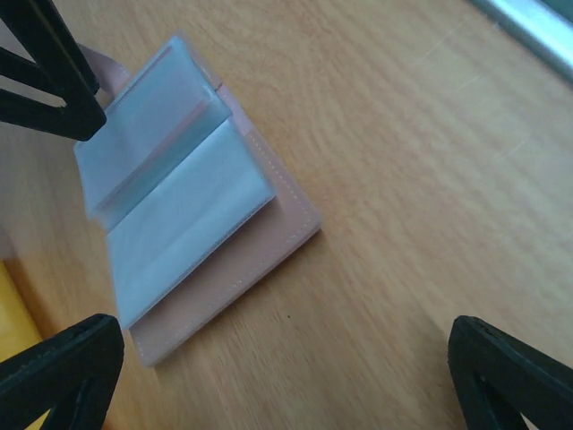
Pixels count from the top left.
From the camera's point of view, is the spot at (214, 66) more than 17 in away? Format: JSON
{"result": false}

what is distance of the spot at (448, 13) to the camera
[inches] Format: JSON
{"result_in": 5.6}

If I drew a straight line from the spot at (448, 13) to the spot at (495, 299), how long would it be in inches? Format: JSON
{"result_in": 4.4}

How far apart, point to point, are the spot at (432, 228) and the spot at (214, 66) in inches? Format: JSON
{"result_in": 5.6}

In this picture, how far from the camera is the spot at (495, 299) in inches? Format: JSON
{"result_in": 4.5}

